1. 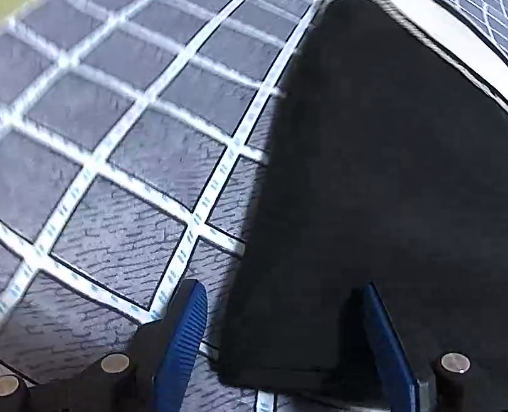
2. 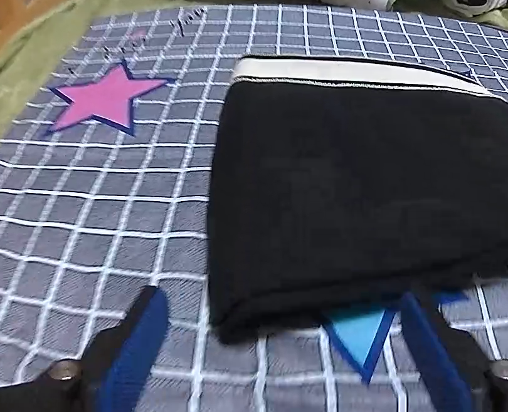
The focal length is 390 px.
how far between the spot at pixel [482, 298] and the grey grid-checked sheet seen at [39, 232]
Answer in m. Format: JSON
{"answer_m": 0.380}
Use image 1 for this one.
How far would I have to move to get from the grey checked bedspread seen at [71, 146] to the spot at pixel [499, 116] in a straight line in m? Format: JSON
{"answer_m": 0.216}
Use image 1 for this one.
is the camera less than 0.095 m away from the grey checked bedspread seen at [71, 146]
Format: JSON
{"answer": false}
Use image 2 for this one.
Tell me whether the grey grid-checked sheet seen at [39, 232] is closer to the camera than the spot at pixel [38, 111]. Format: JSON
{"answer": true}
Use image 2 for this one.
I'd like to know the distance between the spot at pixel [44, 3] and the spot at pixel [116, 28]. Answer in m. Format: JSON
{"answer_m": 0.293}
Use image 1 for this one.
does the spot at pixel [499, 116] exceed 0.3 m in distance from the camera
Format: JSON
{"answer": false}
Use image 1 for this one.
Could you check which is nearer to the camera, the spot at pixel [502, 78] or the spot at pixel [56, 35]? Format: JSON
{"answer": "spot at pixel [56, 35]"}
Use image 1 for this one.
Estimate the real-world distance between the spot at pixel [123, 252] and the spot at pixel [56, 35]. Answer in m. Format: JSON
{"answer_m": 0.107}
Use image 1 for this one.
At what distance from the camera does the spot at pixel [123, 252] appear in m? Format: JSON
{"answer_m": 0.112}
